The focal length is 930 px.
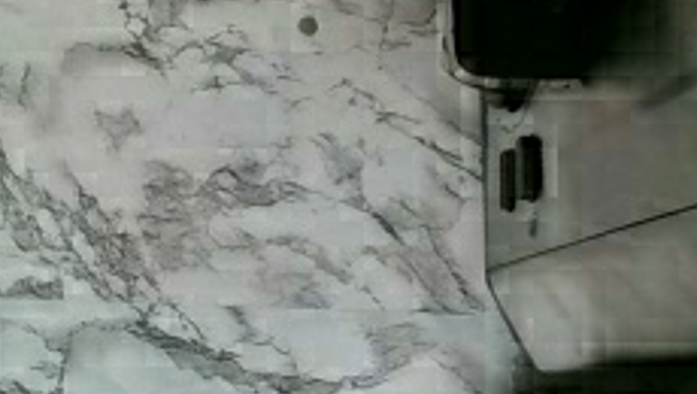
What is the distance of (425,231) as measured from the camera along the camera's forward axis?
27.9 cm

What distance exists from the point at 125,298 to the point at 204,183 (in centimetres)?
3.9

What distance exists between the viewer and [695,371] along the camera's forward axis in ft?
0.576

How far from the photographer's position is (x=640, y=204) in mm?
168

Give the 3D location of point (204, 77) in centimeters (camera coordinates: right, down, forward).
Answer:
(-4.3, -3.6, 27.7)

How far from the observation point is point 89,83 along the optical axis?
10.70 inches

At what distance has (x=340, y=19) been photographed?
287mm

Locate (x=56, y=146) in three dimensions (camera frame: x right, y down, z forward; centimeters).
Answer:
(-8.3, -1.4, 26.7)

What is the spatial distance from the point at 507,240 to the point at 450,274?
0.143 feet

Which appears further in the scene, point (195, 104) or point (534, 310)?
point (195, 104)

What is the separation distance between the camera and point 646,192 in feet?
0.547

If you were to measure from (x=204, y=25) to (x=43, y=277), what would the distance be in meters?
0.086

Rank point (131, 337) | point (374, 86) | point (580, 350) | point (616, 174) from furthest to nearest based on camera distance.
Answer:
point (374, 86) > point (131, 337) > point (580, 350) > point (616, 174)

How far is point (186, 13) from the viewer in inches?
11.02

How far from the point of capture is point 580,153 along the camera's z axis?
19.6cm

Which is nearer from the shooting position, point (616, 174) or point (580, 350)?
point (616, 174)

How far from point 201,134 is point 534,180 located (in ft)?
0.341

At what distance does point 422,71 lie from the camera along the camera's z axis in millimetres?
288

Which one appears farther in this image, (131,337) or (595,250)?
(131,337)

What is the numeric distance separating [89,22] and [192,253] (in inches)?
2.94

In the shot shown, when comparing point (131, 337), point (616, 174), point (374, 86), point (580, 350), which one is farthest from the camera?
point (374, 86)

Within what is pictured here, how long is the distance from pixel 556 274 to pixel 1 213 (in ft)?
0.500

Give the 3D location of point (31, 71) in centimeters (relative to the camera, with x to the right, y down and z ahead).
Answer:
(-9.1, -3.6, 27.0)
